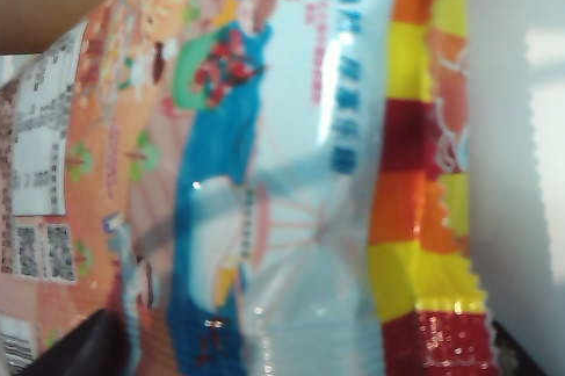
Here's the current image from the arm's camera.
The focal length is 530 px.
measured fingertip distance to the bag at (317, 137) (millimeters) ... 44
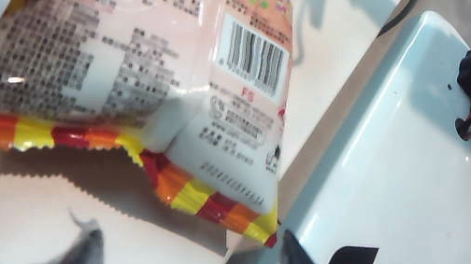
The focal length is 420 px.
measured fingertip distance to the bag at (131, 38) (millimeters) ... 74
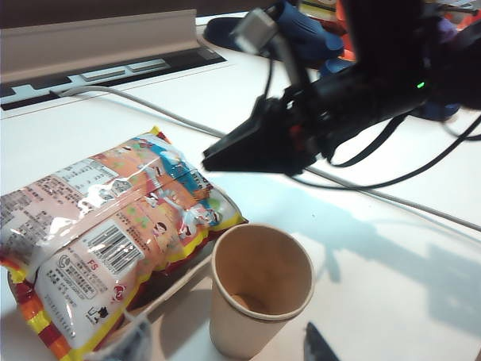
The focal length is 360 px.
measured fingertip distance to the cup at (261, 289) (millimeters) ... 229
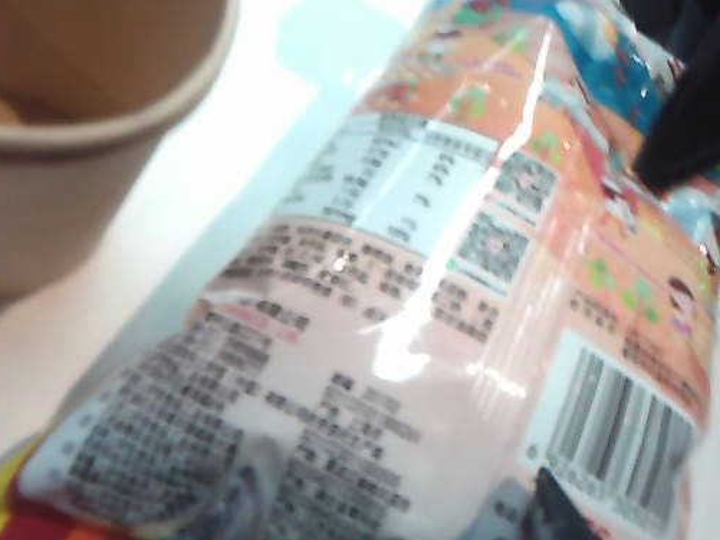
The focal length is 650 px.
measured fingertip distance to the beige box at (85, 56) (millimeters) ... 133
